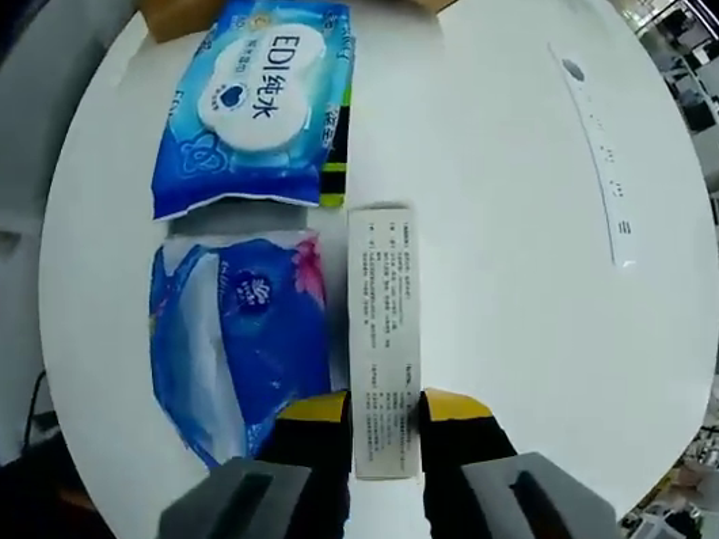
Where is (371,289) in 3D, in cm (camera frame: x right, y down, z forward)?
(0.4, 0.8, 10.9)

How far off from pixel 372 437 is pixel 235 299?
75 millimetres

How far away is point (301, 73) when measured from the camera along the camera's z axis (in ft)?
0.471

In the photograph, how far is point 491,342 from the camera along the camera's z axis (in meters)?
0.175

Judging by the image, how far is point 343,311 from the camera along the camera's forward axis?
0.169 m

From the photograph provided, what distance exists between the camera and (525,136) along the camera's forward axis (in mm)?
194

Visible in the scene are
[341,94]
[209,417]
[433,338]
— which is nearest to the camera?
[209,417]

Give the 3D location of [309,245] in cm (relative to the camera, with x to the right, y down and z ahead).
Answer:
(-2.4, -1.1, 13.4)

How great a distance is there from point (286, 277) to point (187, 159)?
0.313 ft

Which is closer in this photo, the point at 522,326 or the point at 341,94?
the point at 341,94

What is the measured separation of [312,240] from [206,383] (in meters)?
0.082

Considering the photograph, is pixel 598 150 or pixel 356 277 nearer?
pixel 356 277

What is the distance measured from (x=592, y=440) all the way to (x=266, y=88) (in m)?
0.404

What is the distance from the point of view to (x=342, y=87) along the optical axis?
0.478 feet

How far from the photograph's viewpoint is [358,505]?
0.517 ft

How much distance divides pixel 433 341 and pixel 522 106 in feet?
0.721

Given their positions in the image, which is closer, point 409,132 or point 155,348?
point 155,348

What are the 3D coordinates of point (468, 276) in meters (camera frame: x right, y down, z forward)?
(0.071, 0.005, 0.178)

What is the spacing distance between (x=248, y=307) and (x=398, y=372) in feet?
0.208

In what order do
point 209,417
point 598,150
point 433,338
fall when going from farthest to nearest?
point 598,150 > point 433,338 > point 209,417

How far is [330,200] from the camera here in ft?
0.552

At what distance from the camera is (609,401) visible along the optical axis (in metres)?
0.181

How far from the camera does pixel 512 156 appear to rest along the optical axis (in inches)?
7.47
